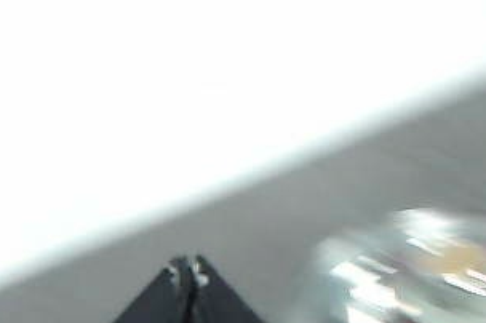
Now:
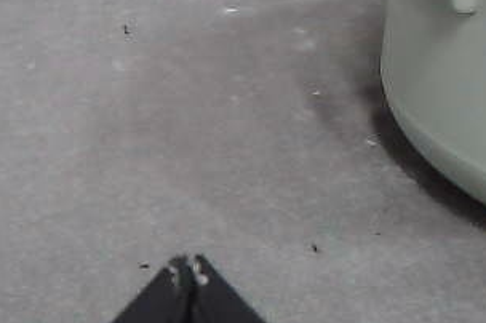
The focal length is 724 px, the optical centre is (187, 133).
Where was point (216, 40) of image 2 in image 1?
out of view
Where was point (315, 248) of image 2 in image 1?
out of view
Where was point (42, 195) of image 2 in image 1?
out of view
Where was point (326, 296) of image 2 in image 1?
out of view
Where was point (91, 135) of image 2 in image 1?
out of view
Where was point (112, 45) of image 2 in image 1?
out of view
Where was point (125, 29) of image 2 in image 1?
out of view
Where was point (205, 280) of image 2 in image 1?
on the gripper
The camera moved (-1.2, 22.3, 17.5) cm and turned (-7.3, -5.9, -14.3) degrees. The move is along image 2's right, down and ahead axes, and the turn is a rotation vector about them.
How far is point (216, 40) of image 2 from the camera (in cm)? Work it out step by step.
In image 1: out of view, so can't triangulate
Estimated depth ≈ 48.4 cm
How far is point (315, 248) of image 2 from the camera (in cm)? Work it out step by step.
In image 1: out of view, so can't triangulate
Estimated depth ≈ 31.0 cm
